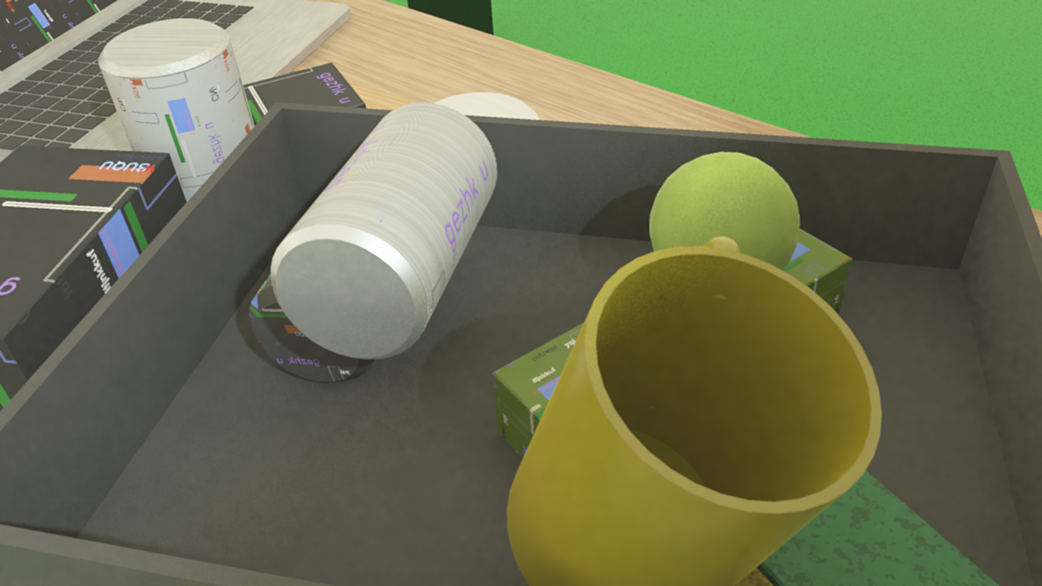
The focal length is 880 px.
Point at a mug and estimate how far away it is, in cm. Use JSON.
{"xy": [705, 408], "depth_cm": 31.6}
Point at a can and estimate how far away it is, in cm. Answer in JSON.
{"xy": [179, 94], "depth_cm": 49.3}
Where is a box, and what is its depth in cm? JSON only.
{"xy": [70, 241], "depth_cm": 44.2}
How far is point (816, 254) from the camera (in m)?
0.434
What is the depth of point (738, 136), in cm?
46.3
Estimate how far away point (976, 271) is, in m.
0.449
